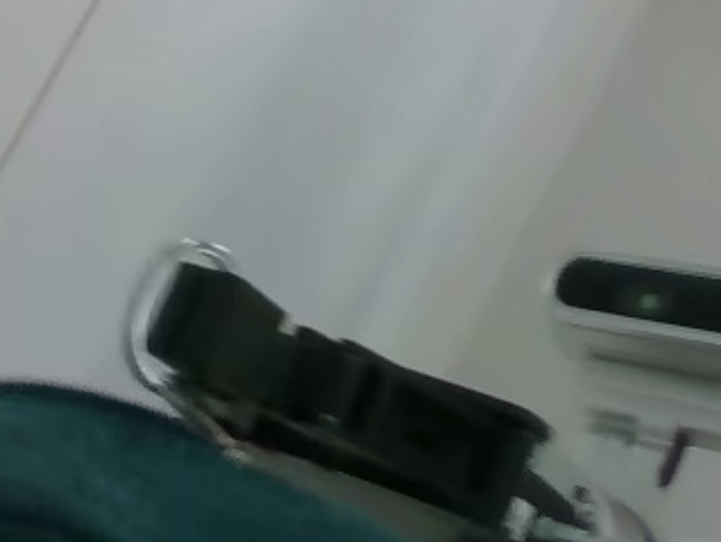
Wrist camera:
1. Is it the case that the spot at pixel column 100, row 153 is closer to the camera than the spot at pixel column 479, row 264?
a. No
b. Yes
b
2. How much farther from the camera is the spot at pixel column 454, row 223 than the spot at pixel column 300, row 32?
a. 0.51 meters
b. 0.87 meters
a
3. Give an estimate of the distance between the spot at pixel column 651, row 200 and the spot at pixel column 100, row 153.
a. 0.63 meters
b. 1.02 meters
b
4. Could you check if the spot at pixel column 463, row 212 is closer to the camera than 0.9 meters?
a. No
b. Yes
a
